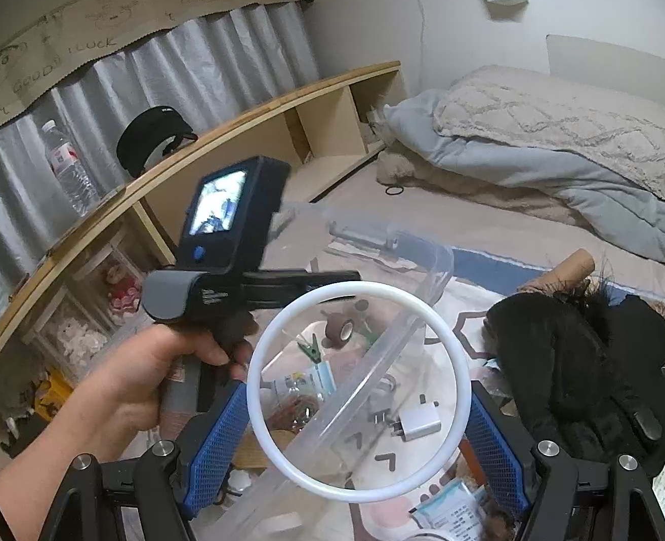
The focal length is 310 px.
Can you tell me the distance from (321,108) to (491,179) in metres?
0.584

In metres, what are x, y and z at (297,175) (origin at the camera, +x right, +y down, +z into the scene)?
(-0.115, -0.310, 0.986)

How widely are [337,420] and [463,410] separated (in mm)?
102

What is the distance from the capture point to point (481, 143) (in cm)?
57.2

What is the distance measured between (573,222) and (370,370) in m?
0.576

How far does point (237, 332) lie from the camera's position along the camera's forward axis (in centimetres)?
23.9

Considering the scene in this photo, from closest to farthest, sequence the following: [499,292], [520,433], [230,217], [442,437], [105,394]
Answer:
[520,433]
[105,394]
[230,217]
[442,437]
[499,292]

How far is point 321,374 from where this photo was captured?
402mm

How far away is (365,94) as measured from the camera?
3.524 ft

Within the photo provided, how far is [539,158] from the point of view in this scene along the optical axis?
0.491 metres

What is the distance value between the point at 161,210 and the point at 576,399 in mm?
918

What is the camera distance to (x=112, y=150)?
640mm

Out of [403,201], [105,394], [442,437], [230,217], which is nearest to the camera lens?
[105,394]

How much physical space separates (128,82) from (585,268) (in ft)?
3.511

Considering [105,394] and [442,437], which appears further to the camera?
[442,437]

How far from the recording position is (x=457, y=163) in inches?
23.62

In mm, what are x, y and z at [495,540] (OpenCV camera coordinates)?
(128, 215, 155)

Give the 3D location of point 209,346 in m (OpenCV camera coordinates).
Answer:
(-0.090, 0.053, 0.209)

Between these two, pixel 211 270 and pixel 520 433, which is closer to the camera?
pixel 520 433

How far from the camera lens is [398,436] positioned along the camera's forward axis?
0.315m

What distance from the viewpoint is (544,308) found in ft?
0.871

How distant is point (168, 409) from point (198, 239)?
0.439ft

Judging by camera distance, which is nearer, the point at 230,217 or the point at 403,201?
the point at 230,217
